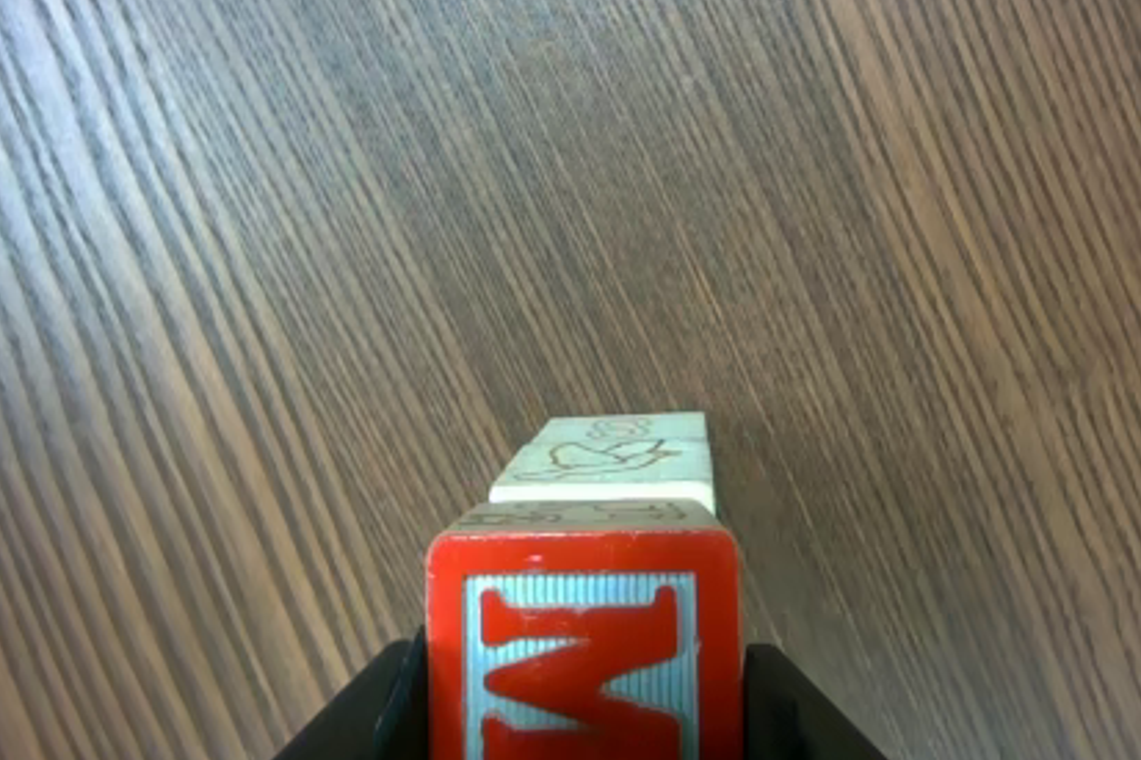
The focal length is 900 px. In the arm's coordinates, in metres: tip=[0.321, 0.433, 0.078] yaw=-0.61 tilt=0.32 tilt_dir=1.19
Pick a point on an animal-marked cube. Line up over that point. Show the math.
Animal-marked cube: pixel (584, 590)
Where the gripper would land: (583, 685)
Offset right in the image ≈ 0.000 m
Offset up in the image ≈ 0.014 m
Image right, in the arm's axes = (cos(yaw), sin(yaw)) = (cos(-0.61), sin(-0.61)) = (0.820, -0.573)
Image up, in the arm's axes = (-sin(yaw), cos(yaw)) = (0.573, 0.820)
Move = offset right × image right + offset up × image up = 0.000 × (0.820, -0.573) + 0.014 × (0.573, 0.820) = (0.008, 0.011) m
Target = tip + move = (0.321, 0.433) + (0.008, 0.011) = (0.329, 0.444) m
Length of the move = √(0.008² + 0.011²) = 0.014 m
Lined up before moving (within 0.02 m)? 0.014 < 0.02, so yes
